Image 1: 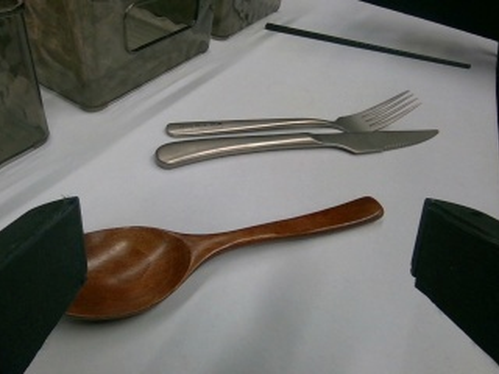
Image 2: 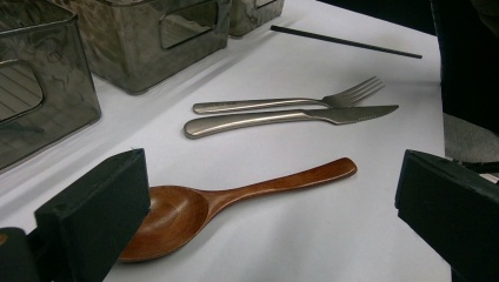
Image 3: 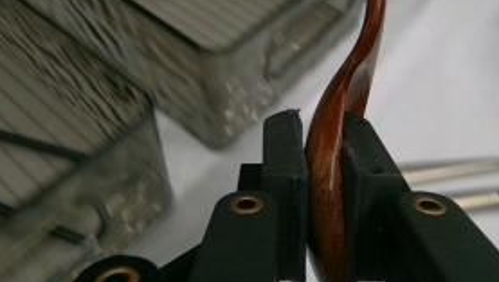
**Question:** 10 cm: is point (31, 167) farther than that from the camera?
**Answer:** yes

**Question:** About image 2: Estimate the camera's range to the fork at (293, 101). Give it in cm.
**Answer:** 25.3

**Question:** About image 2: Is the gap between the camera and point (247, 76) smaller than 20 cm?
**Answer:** no

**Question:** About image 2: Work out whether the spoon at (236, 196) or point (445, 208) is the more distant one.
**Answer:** spoon at (236, 196)

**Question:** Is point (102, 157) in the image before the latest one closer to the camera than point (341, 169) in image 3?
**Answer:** no

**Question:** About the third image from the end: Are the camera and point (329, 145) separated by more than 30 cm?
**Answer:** no

